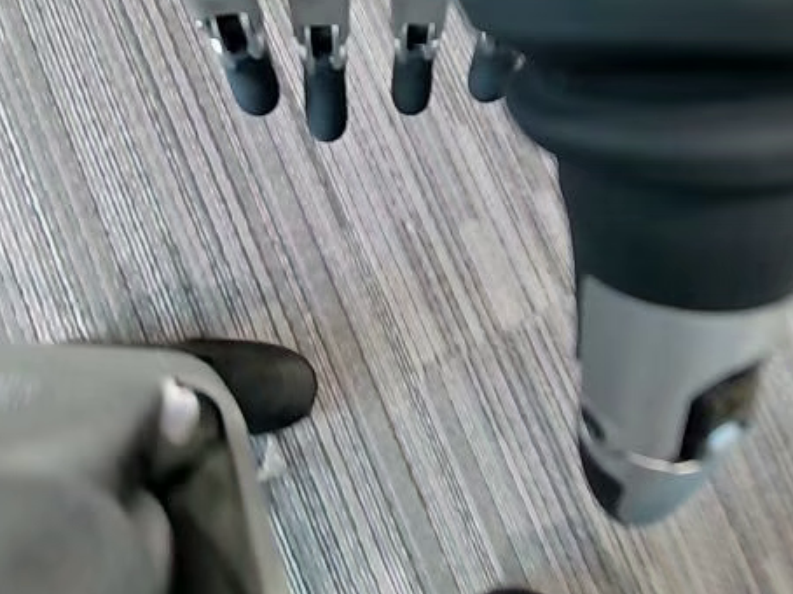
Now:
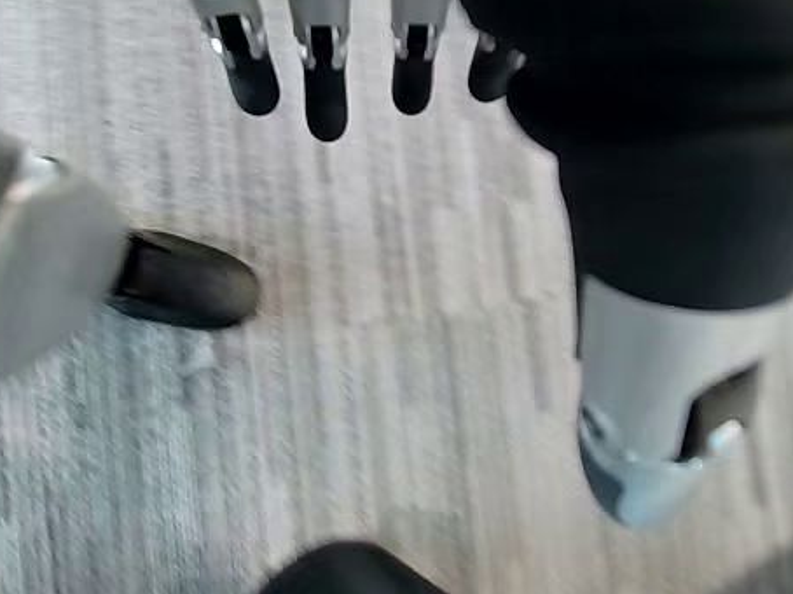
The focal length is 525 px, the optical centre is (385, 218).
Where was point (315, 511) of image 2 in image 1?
[438, 581]
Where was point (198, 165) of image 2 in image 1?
[210, 249]
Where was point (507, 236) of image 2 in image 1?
[539, 229]
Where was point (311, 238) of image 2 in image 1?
[348, 291]
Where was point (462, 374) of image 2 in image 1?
[539, 386]
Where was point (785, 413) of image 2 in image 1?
out of view
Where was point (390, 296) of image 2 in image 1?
[444, 327]
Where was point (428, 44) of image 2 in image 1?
on the gripper
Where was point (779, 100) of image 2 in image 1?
on the gripper
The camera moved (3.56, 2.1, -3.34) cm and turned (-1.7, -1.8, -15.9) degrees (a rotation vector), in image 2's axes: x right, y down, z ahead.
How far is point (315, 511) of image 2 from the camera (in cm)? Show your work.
In image 1: (438, 581)
Lens distortion: small
With the camera's turn undone = (438, 581) rotated by (1.7, 1.8, 15.9) degrees = (356, 562)
Parallax in y = 562 - 511 = 51 px
Pixels from centre = 562 - 218 = 344 px
Depth = (focal length · move down - pixels from centre · move ahead) / parallax = (525 · 2.1 - 344 · (-3.34)) / 51 = (1102.5 - (-1148.96)) / 51 = 2251.46 / 51 = 44.1 cm
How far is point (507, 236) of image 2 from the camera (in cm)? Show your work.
In image 1: (539, 229)
Lens distortion: small
With the camera's turn undone = (539, 229) rotated by (1.7, 1.8, 15.9) degrees = (550, 258)
Parallax in x = 550 - 507 = 43 px
Pixels from centre = 550 - 385 = 165 px
Depth = (focal length · move right - pixels from centre · move ahead) / parallax = (525 · 3.56 - 165 · (-3.34)) / 43 = (1869 - (-551.1)) / 43 = 2420.1 / 43 = 56.3 cm
